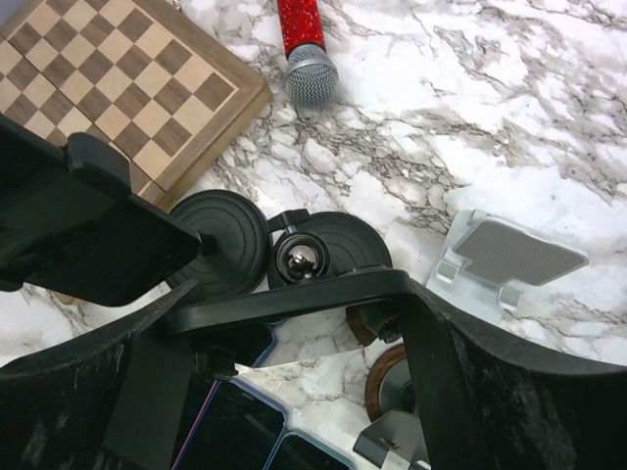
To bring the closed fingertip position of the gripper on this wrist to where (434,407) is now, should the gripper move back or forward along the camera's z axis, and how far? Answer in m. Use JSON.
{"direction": "back", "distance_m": 0.047}

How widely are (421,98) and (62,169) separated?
319mm

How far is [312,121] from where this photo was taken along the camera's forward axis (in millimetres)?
380

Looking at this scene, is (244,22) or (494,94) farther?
(244,22)

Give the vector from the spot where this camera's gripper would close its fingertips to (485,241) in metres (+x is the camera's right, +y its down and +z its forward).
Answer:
(0.115, -0.017, 0.097)

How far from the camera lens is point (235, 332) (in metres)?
0.134

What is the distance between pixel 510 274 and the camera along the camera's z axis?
273mm

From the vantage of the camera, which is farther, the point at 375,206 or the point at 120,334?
the point at 375,206

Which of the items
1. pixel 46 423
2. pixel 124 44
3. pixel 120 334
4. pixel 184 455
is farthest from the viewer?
pixel 124 44

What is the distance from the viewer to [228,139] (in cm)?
38.1

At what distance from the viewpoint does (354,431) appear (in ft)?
1.085

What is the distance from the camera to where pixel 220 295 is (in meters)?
0.352

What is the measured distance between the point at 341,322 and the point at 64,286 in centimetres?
14.0

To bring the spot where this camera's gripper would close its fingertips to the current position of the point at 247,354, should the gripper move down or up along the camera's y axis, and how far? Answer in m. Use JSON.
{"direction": "down", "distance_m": 0.026}

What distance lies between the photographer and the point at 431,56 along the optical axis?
1.228 ft

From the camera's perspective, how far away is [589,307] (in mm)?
320

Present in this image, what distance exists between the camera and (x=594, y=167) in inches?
13.27

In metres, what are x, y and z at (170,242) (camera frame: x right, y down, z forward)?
(-0.074, 0.003, 0.196)

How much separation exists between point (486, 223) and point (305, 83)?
20.3cm

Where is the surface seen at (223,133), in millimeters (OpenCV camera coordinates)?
(-89, -100, 369)

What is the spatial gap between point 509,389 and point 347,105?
35.3cm

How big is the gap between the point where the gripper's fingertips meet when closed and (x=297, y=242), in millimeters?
36

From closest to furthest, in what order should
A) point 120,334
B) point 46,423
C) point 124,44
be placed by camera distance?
point 46,423, point 120,334, point 124,44

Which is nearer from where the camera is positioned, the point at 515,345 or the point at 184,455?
the point at 515,345

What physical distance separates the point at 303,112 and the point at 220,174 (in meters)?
0.103

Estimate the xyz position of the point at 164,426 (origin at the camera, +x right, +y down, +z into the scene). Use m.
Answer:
(-0.044, 0.054, 0.109)

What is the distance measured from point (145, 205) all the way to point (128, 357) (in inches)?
3.97
